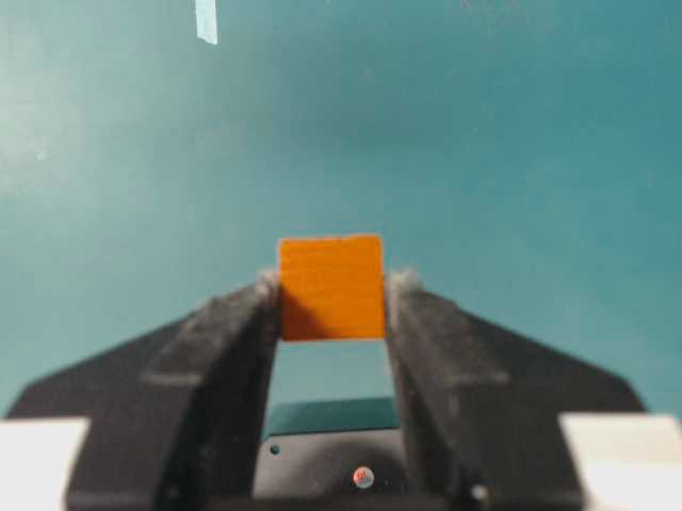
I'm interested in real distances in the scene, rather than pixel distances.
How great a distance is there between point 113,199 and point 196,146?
0.181ft

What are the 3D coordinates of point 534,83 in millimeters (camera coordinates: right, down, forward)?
(112, -103, 391)

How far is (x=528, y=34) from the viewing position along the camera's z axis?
0.39 meters

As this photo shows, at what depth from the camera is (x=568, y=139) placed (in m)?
0.39

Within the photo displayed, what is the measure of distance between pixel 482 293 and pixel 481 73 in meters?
0.12

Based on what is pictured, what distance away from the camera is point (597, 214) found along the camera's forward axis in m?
0.38

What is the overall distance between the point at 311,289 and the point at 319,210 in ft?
0.77

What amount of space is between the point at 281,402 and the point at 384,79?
190 mm

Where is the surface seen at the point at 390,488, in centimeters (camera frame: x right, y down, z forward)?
(2.8, 11.4, 35.4)

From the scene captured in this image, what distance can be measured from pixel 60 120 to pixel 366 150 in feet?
0.57

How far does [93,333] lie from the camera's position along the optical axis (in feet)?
1.25

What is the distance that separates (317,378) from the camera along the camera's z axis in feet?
1.23

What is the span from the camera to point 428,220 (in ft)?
1.26

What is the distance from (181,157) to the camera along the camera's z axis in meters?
0.39

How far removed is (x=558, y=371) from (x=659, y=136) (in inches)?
13.32

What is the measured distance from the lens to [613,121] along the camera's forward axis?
387 millimetres

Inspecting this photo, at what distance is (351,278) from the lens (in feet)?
0.51

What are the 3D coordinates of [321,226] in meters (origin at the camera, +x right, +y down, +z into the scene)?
(-0.009, -0.022, 0.385)
